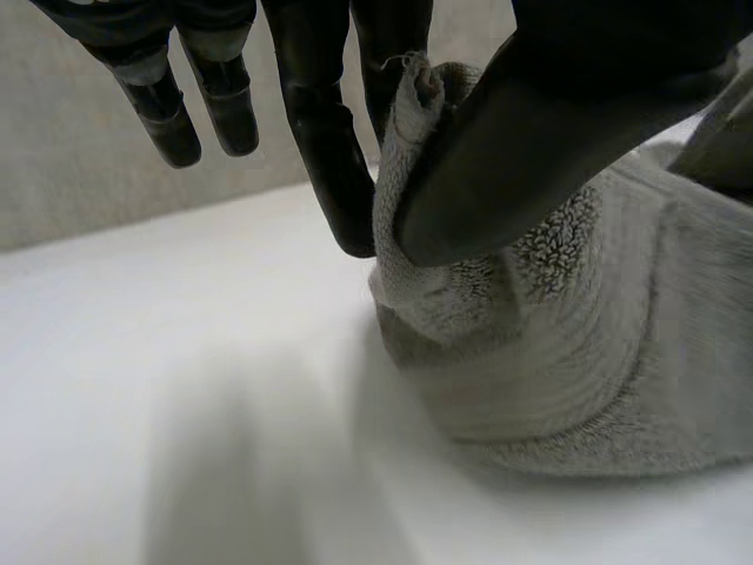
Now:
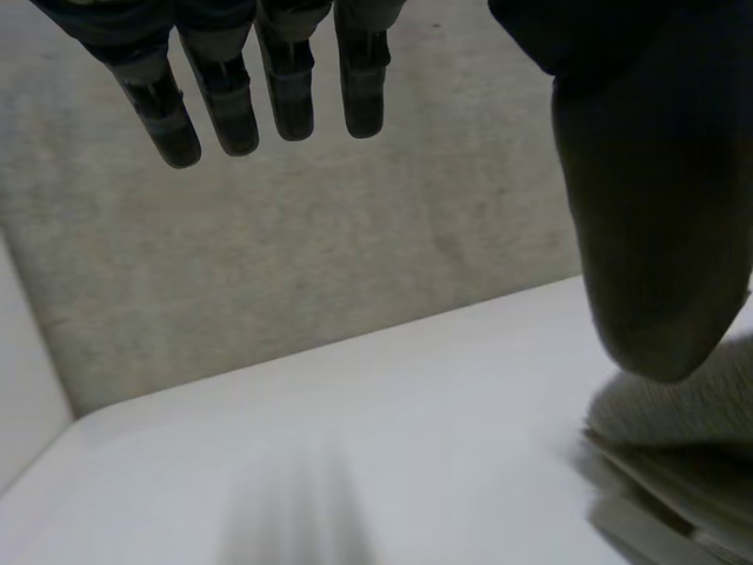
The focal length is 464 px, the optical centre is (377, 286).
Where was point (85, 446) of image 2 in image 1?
out of view
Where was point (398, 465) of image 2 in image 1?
[289, 297]
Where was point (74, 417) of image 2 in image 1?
out of view
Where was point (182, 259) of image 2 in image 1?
[50, 98]
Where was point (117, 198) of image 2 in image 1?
out of view
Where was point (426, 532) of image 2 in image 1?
[312, 342]
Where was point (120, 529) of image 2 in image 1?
[14, 358]
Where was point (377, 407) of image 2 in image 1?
[271, 255]
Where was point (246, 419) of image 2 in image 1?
[139, 267]
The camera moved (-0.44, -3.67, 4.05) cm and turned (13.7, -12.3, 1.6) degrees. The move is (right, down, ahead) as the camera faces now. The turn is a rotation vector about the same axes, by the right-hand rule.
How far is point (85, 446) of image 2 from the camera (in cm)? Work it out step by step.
In image 1: out of view, so can't triangulate
Estimated depth ≈ 54.9 cm
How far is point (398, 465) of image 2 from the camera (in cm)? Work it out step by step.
In image 1: (289, 297)
Lens distortion: small
Without the rotation = (289, 297) rotated by (-13.7, 12.3, -1.6) degrees = (391, 411)
Parallax in y = 411 - 465 = -54 px
Pixels from centre = 411 - 286 = 125 px
Depth = (focal length · move down - pixels from centre · move ahead) / parallax = (464 · (-3.67) - 125 · 4.05) / (-54) = (-1702.88 - 506.25) / (-54) = -2209.13 / (-54) = 40.9 cm
